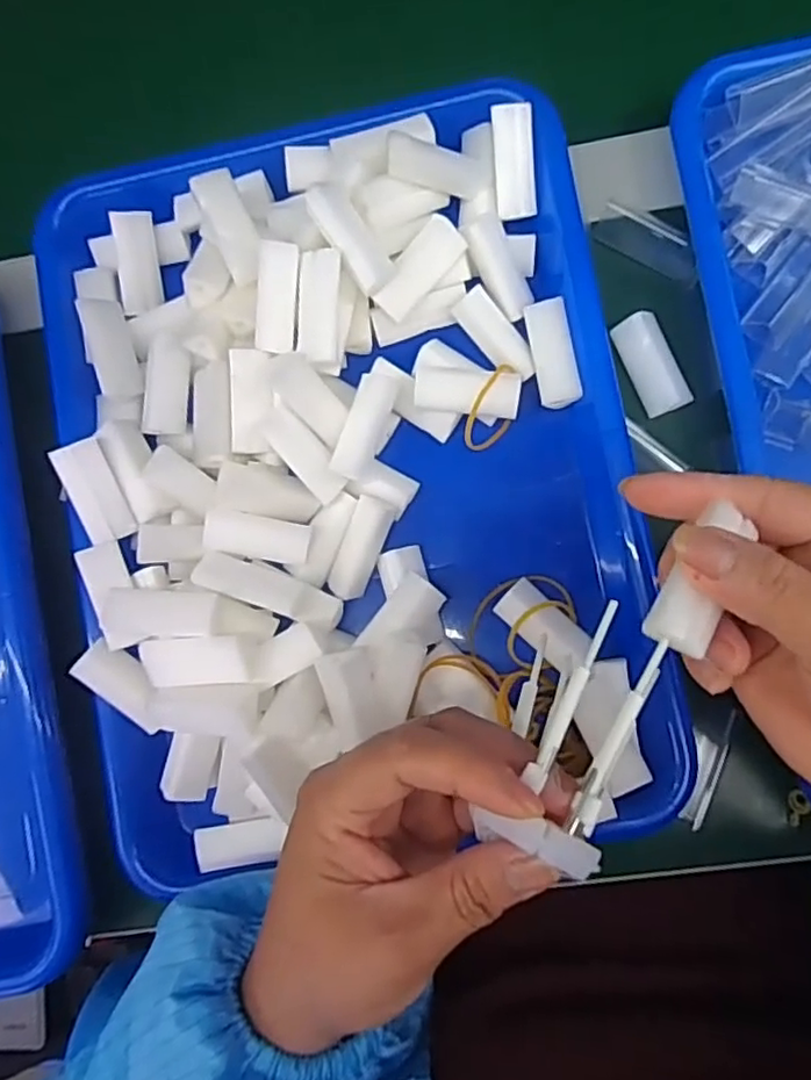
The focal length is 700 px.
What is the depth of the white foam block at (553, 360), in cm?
31.7
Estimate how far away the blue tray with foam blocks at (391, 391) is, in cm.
31.2
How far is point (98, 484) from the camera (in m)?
0.30
